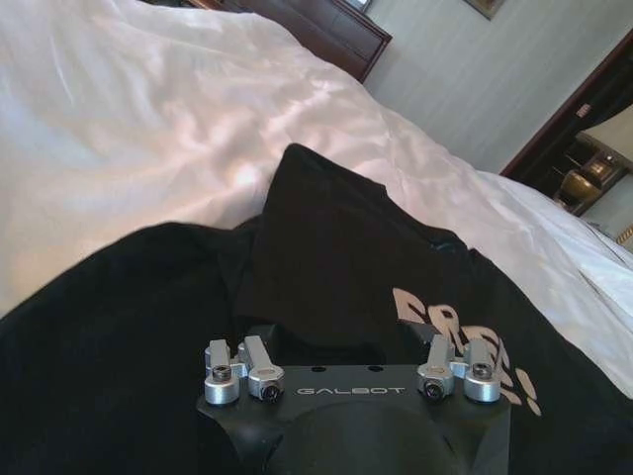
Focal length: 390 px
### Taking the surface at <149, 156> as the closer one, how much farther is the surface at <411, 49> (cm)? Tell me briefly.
by 280.0 centimetres

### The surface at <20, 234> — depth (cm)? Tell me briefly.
17.7 centimetres from the camera.

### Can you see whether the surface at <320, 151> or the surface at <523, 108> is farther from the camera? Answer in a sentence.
The surface at <523, 108> is deeper.

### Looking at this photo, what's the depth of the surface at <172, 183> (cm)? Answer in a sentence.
It's roughly 26.8 centimetres from the lens.

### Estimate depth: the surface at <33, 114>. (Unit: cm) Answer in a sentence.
It's about 22.4 centimetres away.

